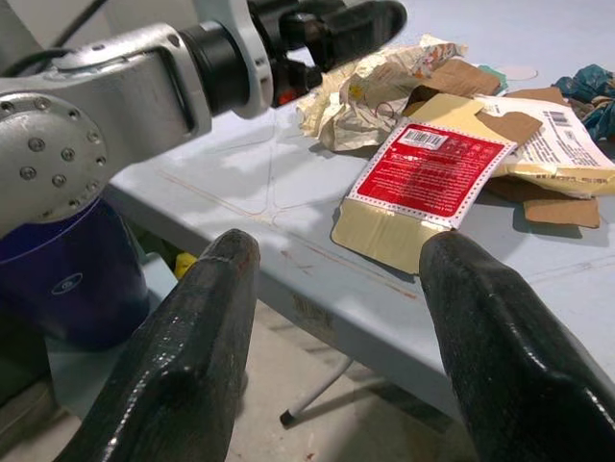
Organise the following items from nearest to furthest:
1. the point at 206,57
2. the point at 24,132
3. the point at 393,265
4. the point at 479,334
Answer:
the point at 479,334 < the point at 24,132 < the point at 206,57 < the point at 393,265

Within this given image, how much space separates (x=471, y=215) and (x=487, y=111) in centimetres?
8.8

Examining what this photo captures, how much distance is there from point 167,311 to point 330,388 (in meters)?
0.946

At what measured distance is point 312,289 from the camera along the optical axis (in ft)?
0.768

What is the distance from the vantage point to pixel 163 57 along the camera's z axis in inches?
6.96

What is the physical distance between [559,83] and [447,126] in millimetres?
151

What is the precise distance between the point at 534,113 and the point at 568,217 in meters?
0.106

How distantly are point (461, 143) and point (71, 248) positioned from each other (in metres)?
0.594

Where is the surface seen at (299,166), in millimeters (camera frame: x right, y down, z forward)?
(-6, -52, 342)

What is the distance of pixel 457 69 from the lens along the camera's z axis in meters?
0.369

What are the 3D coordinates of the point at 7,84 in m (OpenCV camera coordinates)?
(-0.121, -0.057, 0.156)

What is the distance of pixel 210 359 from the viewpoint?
0.060 metres

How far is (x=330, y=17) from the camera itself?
7.86 inches

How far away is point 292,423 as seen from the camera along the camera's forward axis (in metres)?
0.887

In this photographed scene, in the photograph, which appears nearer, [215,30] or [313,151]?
[215,30]

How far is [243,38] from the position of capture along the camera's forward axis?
18.8 centimetres

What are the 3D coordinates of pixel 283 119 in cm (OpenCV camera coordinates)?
(-2.4, -11.6, 42.2)

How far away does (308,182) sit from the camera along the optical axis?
0.322 meters

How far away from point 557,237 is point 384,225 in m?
0.107

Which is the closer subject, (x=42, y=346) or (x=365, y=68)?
(x=365, y=68)

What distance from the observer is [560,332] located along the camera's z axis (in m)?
0.061

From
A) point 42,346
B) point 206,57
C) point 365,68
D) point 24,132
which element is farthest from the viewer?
point 42,346

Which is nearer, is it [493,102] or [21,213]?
[21,213]
